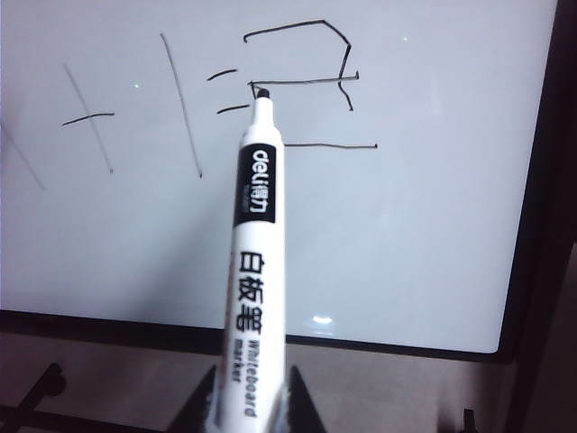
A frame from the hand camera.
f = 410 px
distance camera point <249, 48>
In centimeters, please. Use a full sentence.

In this image, the depth of point <249, 48> is roughly 30.0 cm.

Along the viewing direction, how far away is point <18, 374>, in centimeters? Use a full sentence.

The distance from the camera to point <18, 374> is 148.0 cm.

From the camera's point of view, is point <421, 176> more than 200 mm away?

yep

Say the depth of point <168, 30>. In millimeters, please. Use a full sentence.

The distance between the lens and point <168, 30> is 306 mm.

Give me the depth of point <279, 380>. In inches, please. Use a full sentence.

Along the camera's viewing axis, point <279, 380> is 3.6 in out.

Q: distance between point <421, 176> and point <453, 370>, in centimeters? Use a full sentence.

As the crow flies, point <421, 176> to point <453, 370> is 106.3 cm.

